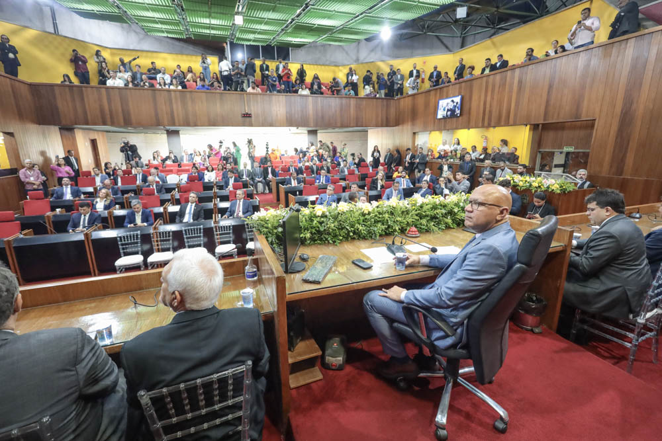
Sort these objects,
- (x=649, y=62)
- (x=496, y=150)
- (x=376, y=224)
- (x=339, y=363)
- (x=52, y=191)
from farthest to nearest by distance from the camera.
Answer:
(x=496, y=150) → (x=52, y=191) → (x=649, y=62) → (x=376, y=224) → (x=339, y=363)

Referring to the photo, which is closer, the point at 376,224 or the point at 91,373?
the point at 91,373

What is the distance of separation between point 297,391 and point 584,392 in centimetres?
198

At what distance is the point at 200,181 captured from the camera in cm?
958

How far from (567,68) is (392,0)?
477cm

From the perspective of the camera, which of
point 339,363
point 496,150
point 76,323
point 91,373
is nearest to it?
point 91,373

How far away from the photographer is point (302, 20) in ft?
33.9

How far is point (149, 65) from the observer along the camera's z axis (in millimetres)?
14117

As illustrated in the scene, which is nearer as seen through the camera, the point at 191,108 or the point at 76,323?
the point at 76,323

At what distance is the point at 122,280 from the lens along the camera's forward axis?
7.75 ft

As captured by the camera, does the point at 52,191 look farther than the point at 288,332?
Yes

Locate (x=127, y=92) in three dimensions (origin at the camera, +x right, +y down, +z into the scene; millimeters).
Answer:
(-6423, -4052, 9766)

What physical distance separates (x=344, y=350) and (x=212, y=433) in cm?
140

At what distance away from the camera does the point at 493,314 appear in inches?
63.6

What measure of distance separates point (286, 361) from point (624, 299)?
264cm

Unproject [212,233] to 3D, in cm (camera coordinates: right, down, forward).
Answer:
(-182, 19, 476)

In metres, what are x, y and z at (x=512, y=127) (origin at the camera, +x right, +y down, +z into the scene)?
(6.16, -3.15, 10.52)

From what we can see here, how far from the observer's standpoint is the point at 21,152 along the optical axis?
824cm

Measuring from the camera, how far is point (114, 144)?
1397 centimetres

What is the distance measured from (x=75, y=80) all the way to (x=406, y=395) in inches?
614

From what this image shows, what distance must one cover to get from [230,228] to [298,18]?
339 inches

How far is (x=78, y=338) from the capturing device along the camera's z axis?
1.12 meters

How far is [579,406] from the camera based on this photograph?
6.59 ft
